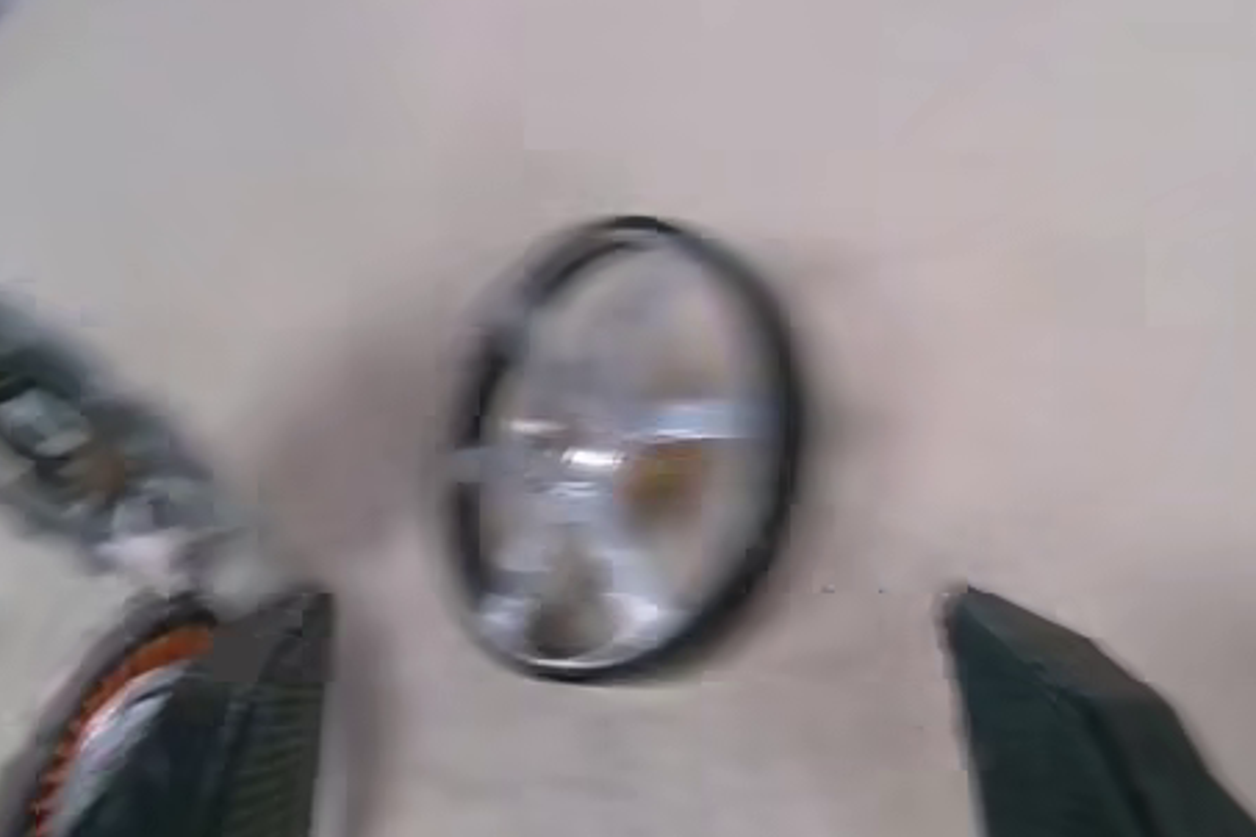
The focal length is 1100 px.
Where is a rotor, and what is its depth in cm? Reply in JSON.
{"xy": [614, 447], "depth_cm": 17.8}
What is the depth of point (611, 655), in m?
0.167
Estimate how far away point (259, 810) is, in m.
0.078
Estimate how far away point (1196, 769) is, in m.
0.073
